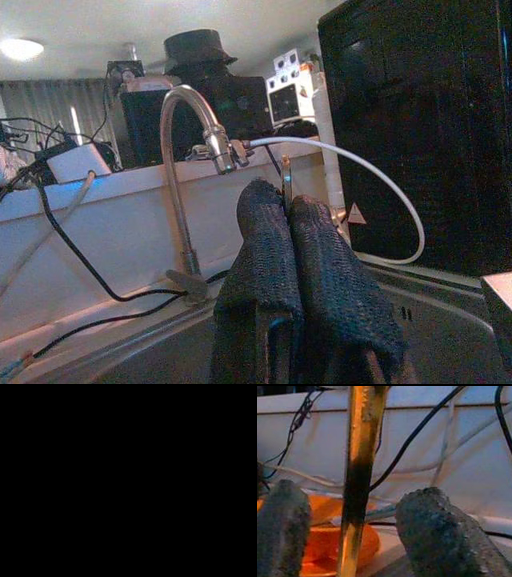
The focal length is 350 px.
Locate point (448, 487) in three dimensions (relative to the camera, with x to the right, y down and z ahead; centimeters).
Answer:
(9.1, 0.8, 52.5)

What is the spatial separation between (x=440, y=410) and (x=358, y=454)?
1.452 ft

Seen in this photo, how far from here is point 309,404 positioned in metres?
0.629

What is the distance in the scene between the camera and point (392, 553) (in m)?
0.467

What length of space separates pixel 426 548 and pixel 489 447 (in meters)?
0.430

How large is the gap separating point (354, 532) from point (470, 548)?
3.6 cm

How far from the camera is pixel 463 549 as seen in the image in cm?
7.5

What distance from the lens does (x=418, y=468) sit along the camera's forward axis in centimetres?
51.8

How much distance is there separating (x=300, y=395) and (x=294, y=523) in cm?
62.9

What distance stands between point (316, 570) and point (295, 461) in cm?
35.4

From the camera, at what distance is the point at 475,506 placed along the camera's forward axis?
0.508 m

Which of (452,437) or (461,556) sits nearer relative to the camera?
(461,556)

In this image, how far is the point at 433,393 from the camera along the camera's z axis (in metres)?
0.517

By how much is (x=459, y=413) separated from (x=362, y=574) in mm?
258

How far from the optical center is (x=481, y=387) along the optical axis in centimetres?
48.2

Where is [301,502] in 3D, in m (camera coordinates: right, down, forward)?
(-0.023, 0.006, 0.094)

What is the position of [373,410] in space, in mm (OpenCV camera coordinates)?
(-3, -16, 78)

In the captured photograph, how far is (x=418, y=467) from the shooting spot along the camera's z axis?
20.43 inches

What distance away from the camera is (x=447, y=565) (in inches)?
3.01
